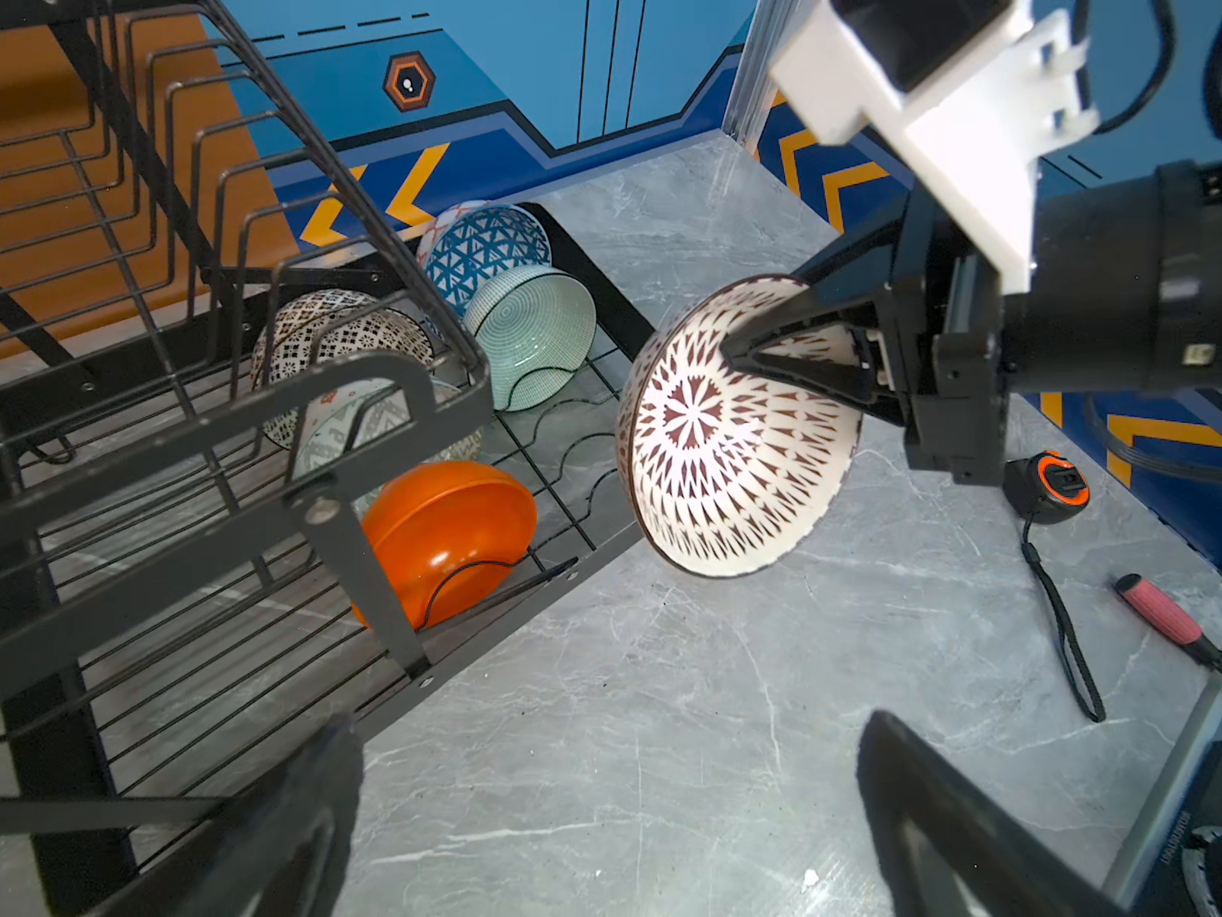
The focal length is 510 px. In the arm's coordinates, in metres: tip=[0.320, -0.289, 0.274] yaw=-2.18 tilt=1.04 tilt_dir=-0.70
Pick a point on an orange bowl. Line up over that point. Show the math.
Orange bowl: pixel (441, 539)
Spot straight below the gripper: (544, 784)
Error right in the picture ≈ -0.074 m
Error up in the picture ≈ 0.122 m
Picture right, in the arm's axes = (cos(yaw), sin(yaw)) = (cos(-2.18), sin(-2.18)) = (-0.572, -0.820)
Picture up, in the arm's axes = (-sin(yaw), cos(yaw)) = (0.820, -0.572)
Move = error right * picture right + error up * picture up = -0.074 * (-0.572, -0.820) + 0.122 * (0.820, -0.572) = (0.142, -0.009) m
Goal = tip + move = (0.320, -0.289) + (0.142, -0.009) = (0.462, -0.298) m
Distance to move = sqrt(0.142^2 + (-0.009)^2) = 0.142 m
Lined up already (within 0.02 m)? 0.142 >= 0.02, so no
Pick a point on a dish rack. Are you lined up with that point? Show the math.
Dish rack: pixel (146, 695)
Spot straight below the gripper: (544, 784)
Error right in the picture ≈ -0.234 m
Error up in the picture ≈ 0.042 m
Picture right, in the arm's axes = (cos(yaw), sin(yaw)) = (cos(-2.18), sin(-2.18)) = (-0.572, -0.820)
Picture up, in the arm's axes = (-sin(yaw), cos(yaw)) = (0.820, -0.572)
Move = error right * picture right + error up * picture up = -0.234 * (-0.572, -0.820) + 0.042 * (0.820, -0.572) = (0.168, 0.168) m
Goal = tip + move = (0.320, -0.289) + (0.168, 0.168) = (0.488, -0.121) m
Distance to move = sqrt(0.168^2 + 0.168^2) = 0.238 m
Lined up (within 0.02 m)? 0.238 >= 0.02, so no
